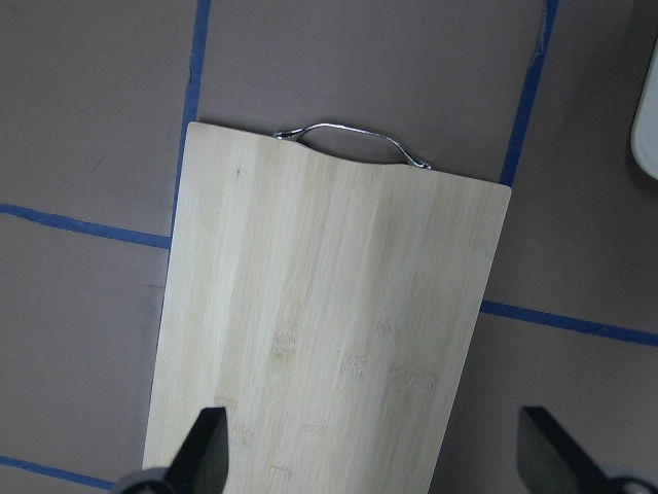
distance from camera to the wooden cutting board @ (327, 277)? Give it in cm. -> 36.4 centimetres
Estimate the left/right move needed to align the gripper with the wooden cutting board. Give it in cm. -> 1.7 centimetres to the left
Along the tool's up/down axis, how far is the wooden cutting board from the gripper's pointing line? Give it in cm. -> 1.3 centimetres up
